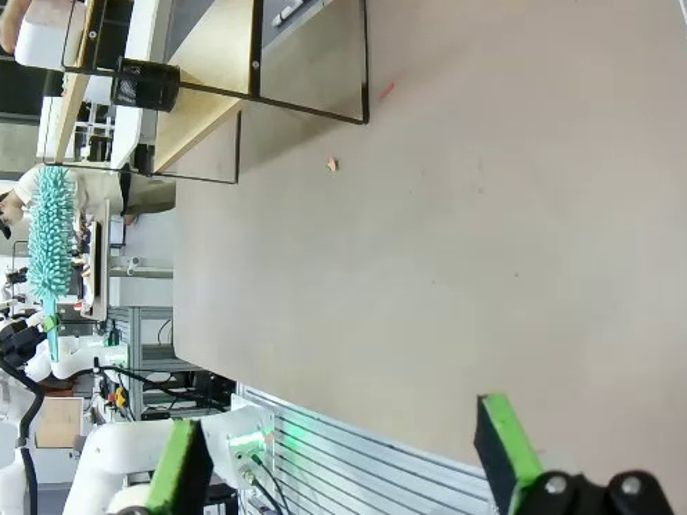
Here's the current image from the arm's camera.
Query: Tell me how far it is between the shelf seen at [216, 47] and the point at [104, 341]. Give it in mm. Digits only.
Result: 2787
